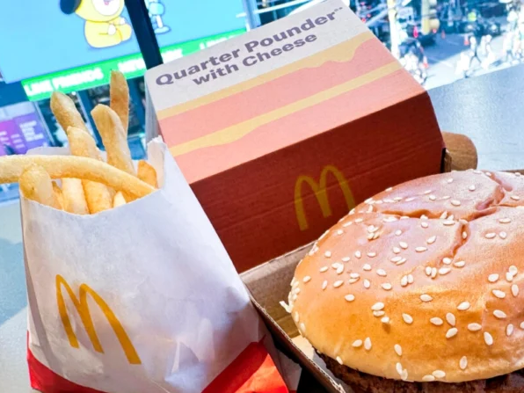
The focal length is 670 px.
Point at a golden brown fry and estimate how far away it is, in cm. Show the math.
Position in the image: (90, 187)
Edges: (75, 127), (102, 210)
Size in the image = sqrt((102 - 75)^2 + (210 - 127)^2) = 87 px
True size ≈ 2.9 cm
Distance = focal length * true size / size in the image = 670 * 2.9 / 87 = 22.3 cm
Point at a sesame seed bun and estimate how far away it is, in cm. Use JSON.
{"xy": [454, 279], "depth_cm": 21.7}
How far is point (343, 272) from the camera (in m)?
0.241
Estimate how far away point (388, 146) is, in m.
0.301
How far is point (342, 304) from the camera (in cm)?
23.0
